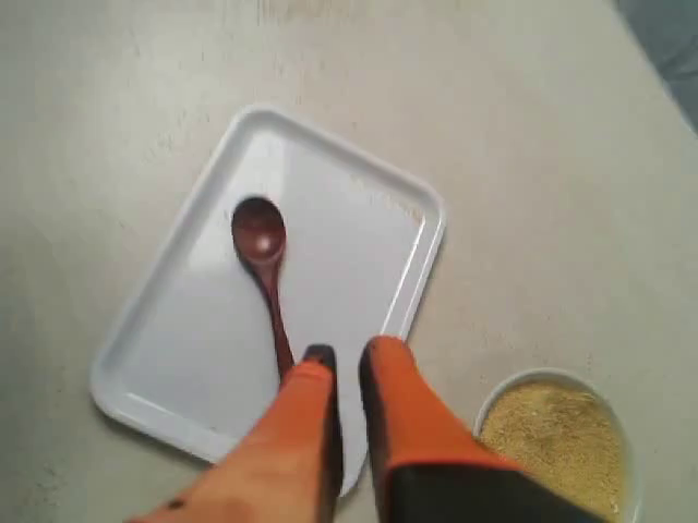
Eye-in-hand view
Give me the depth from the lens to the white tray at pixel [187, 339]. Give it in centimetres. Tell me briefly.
37.5 cm, roughly.
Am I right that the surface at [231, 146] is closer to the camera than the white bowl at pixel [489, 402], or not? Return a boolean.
False
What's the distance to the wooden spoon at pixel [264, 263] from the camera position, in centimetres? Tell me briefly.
Approximately 39.3 cm.
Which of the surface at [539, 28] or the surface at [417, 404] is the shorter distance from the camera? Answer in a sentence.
It looks like the surface at [417, 404] is nearer.
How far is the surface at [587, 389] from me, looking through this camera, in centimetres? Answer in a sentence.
It's 38.4 cm away.
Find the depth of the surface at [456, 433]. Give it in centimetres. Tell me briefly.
Close to 8.0 cm.
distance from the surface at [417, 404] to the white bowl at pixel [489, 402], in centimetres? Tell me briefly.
Straight line: 29.7 cm.
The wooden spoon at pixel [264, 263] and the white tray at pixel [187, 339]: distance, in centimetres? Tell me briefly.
Estimated: 7.5 cm.
